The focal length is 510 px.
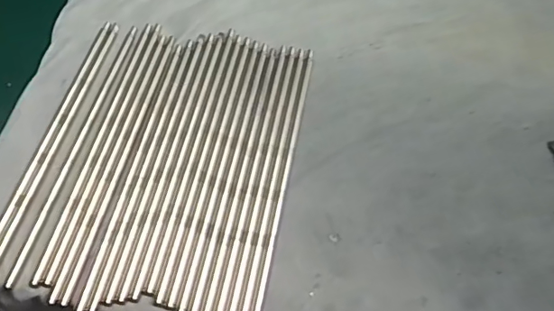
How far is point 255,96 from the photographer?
410 millimetres

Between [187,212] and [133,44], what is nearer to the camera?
[187,212]

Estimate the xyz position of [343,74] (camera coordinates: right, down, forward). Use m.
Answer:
(0.055, -0.069, 0.431)

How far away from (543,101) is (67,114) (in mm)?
392

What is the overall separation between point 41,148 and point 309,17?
25.2 centimetres

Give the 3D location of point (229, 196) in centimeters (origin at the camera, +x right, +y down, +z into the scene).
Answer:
(-3.5, 2.9, 37.2)

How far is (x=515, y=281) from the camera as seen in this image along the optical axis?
382 mm

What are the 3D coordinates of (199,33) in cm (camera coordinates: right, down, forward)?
(-6.8, -10.7, 43.2)

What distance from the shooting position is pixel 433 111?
0.433 meters

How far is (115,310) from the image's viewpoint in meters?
0.336

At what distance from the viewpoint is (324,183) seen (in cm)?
39.1

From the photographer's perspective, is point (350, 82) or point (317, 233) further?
point (350, 82)

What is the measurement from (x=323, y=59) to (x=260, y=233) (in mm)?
164

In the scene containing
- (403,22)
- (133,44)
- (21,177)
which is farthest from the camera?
(403,22)

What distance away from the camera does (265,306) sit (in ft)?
1.144

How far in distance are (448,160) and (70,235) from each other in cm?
29.1

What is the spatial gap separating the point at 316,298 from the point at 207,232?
0.085m

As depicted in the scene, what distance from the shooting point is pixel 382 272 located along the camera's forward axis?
1.219ft

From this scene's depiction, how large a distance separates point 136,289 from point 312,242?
0.125 metres

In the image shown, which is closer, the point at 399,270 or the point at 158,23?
the point at 399,270

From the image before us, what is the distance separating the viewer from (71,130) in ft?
1.244

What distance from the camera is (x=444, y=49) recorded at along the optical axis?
1.503 feet

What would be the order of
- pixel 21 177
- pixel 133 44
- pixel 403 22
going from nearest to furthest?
1. pixel 21 177
2. pixel 133 44
3. pixel 403 22
